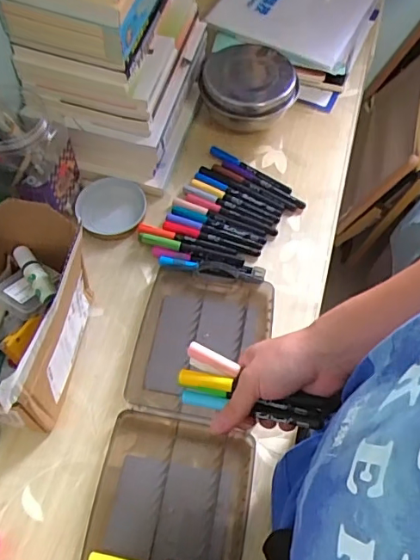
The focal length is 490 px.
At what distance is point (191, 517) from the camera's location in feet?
1.585

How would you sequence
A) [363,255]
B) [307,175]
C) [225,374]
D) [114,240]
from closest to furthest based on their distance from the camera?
[225,374] < [114,240] < [307,175] < [363,255]

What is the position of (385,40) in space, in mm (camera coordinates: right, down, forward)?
(437, -599, 1258)

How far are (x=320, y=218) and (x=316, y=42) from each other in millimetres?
364

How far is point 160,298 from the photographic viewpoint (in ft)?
1.980

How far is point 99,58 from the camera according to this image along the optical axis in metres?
0.579

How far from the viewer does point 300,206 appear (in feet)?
2.219

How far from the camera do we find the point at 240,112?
2.235 feet

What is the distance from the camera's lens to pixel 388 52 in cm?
129.2

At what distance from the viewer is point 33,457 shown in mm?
503

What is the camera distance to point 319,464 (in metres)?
0.307

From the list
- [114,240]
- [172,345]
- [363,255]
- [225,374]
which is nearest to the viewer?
[225,374]

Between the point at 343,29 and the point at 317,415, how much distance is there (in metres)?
0.717

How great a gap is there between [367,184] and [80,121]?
3.636ft

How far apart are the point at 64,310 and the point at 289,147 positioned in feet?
1.488

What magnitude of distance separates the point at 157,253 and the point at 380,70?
3.360 ft

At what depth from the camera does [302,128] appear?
30.09 inches

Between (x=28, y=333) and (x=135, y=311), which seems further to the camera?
(x=135, y=311)

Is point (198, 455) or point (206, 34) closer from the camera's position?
point (198, 455)

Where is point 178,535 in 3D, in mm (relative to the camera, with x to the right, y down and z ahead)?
(-31, 254, 475)

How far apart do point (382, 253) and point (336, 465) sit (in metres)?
1.016

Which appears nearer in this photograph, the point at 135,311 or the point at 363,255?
the point at 135,311

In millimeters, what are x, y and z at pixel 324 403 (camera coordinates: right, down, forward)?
(97, 105, 413)
